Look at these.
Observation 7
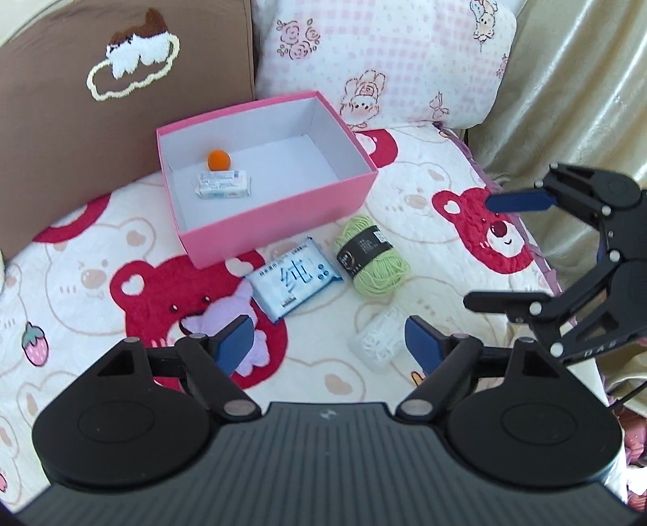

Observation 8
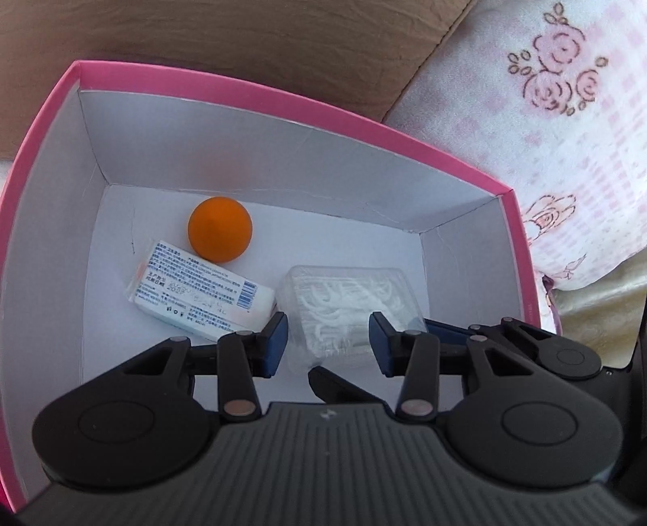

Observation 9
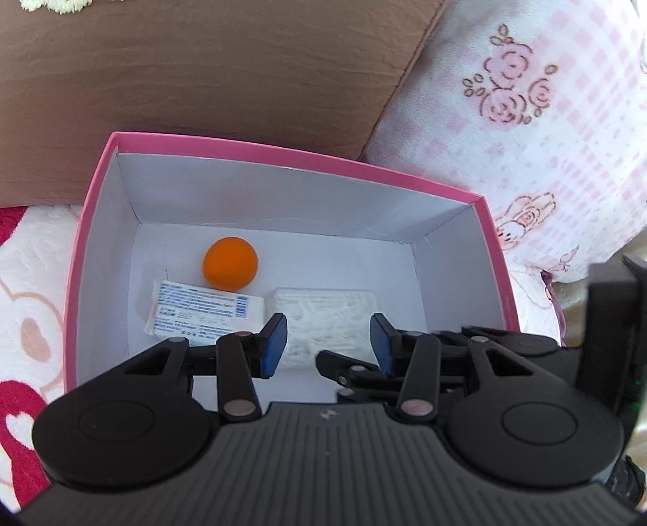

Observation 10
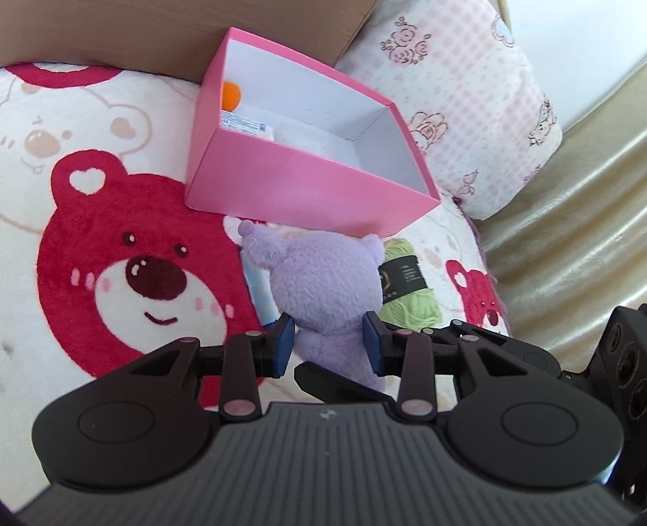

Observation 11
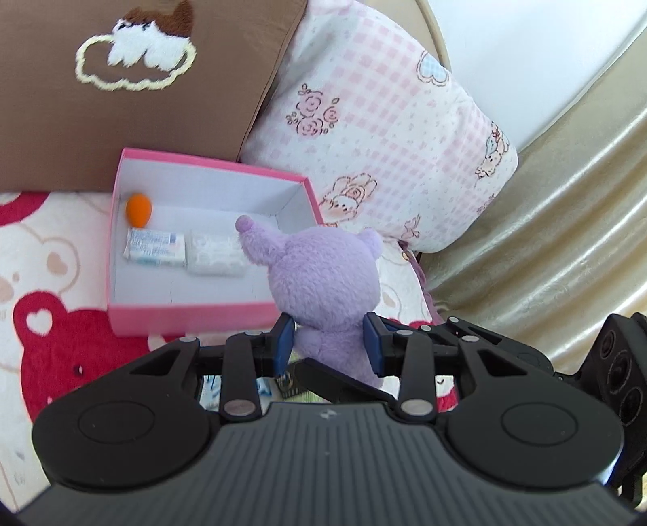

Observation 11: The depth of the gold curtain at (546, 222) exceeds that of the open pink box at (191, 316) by 44.8 cm.
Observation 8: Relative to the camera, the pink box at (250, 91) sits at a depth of 11.3 cm.
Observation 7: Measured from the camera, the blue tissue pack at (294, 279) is 42.6 cm away.
